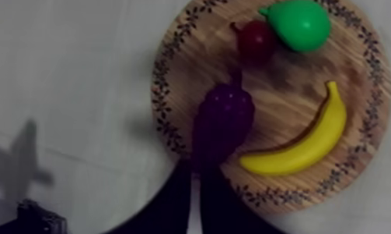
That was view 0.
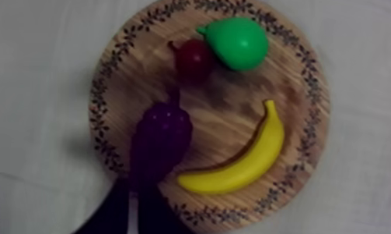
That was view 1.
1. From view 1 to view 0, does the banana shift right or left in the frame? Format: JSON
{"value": "right"}
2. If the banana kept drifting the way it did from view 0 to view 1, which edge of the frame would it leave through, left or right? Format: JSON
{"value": "left"}
